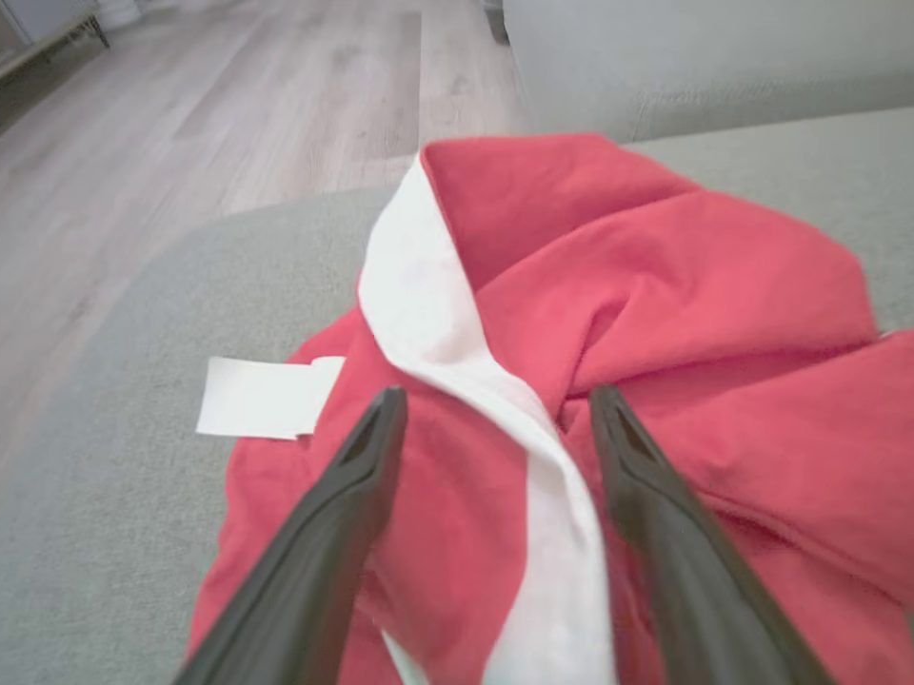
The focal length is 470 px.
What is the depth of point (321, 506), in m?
0.07
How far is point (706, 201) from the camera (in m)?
0.14
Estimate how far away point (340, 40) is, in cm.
161.0
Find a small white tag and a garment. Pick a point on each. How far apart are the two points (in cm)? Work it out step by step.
Small white tag: at (265, 398), depth ≈ 14.6 cm
Garment: at (569, 274), depth ≈ 13.6 cm
Offset in the image plane ≈ 10.1 cm
Depth offset = 14.6 - 13.6 = 1.0 cm
Distance = √(offset in the image plane² + depth offset²) = √(10.1² + 1.0²) = 10.1 cm
